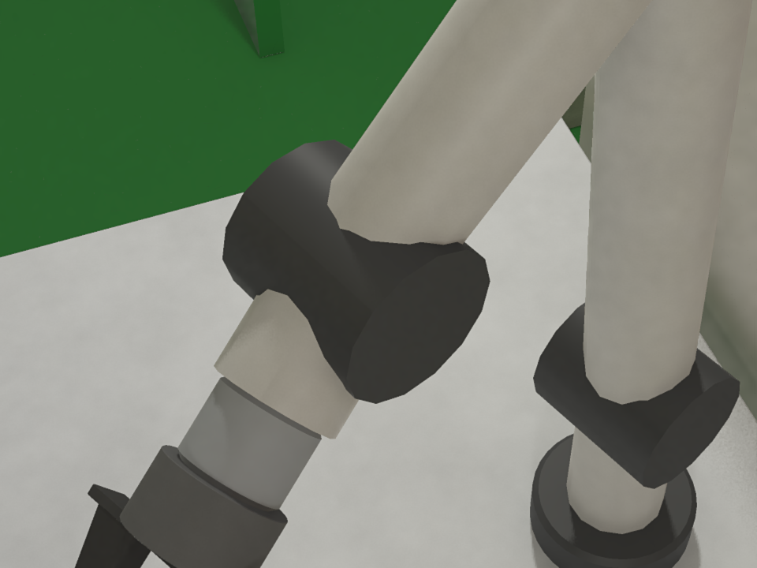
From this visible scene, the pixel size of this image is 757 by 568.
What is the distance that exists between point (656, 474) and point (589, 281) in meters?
0.14

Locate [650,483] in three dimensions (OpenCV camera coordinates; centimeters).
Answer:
(16.0, 11.7, 82.1)

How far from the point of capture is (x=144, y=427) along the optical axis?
1015mm

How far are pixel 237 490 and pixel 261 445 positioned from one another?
0.02 m

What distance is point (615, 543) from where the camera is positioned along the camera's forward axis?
0.91 m

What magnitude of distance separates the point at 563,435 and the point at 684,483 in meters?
0.10

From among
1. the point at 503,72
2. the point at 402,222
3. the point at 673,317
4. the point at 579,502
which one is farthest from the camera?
the point at 579,502

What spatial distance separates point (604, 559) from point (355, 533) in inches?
6.71

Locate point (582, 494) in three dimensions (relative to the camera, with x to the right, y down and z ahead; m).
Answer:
(0.131, 0.135, 0.897)

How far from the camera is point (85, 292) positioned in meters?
1.10

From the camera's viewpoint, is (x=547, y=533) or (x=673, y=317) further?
(x=547, y=533)

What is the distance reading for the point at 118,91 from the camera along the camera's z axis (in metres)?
2.52

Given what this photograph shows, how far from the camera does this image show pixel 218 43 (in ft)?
8.52

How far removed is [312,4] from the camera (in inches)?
104.84

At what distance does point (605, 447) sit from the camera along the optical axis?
0.82m

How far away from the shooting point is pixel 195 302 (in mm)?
1089

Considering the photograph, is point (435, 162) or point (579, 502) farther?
point (579, 502)

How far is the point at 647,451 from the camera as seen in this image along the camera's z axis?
0.79 metres

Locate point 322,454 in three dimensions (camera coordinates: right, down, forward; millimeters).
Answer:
(-40, 121, 996)

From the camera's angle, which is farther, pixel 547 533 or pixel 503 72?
pixel 547 533

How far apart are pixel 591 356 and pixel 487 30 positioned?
0.29 m

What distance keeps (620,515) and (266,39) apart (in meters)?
1.78

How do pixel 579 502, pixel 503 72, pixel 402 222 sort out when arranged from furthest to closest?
1. pixel 579 502
2. pixel 402 222
3. pixel 503 72
